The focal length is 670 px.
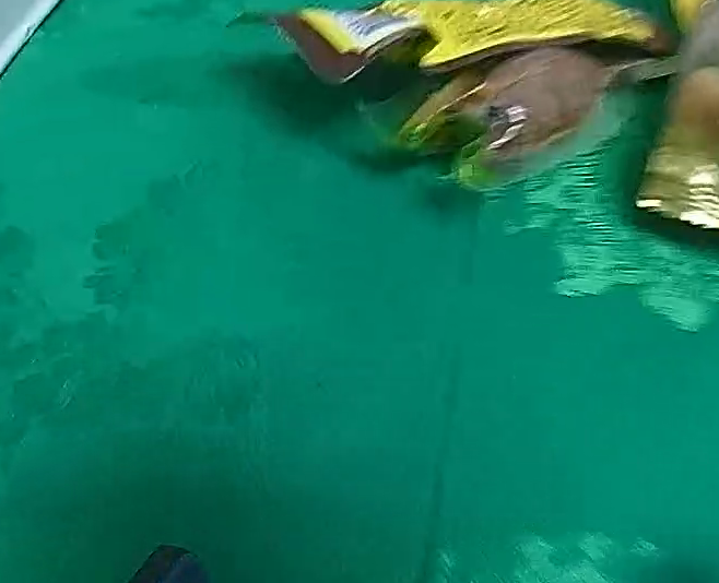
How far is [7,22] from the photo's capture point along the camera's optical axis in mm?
229

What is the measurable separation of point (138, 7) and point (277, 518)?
0.222 m

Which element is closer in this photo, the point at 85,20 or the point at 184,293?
the point at 184,293

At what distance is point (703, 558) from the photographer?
0.385 feet

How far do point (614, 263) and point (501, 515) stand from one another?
7.6cm

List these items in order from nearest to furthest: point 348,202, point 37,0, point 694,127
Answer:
point 694,127
point 348,202
point 37,0

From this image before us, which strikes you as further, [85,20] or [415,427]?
[85,20]

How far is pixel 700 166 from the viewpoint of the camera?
0.153 meters

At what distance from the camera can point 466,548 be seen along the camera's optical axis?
0.123 meters

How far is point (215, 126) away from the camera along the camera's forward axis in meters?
0.202

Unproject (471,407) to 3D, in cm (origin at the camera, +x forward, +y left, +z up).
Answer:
(14.2, -2.4, -2.5)

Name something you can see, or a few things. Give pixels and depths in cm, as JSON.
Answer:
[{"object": "yellow packet", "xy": [481, 30], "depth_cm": 18.8}, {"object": "green cloth", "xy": [284, 395], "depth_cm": 14.5}]

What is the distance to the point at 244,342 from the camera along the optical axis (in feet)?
0.505

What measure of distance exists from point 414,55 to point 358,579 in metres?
0.135

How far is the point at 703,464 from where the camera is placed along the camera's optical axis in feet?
0.428

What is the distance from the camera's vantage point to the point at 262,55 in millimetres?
226

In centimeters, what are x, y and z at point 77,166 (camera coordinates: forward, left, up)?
(19.4, 8.8, 3.9)

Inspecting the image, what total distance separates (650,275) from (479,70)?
78mm
